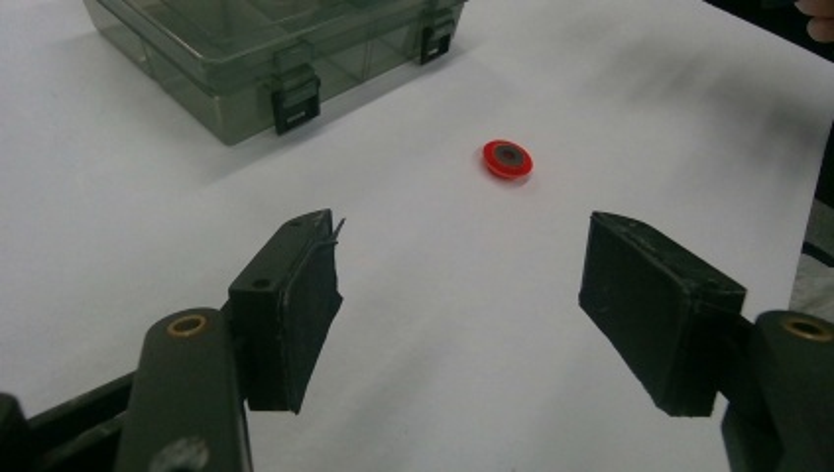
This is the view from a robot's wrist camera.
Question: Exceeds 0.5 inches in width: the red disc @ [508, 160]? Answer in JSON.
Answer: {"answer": true}

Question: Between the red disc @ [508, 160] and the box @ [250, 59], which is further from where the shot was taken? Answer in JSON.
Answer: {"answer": "red disc"}

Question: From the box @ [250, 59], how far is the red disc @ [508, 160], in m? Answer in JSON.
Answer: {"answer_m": 0.139}

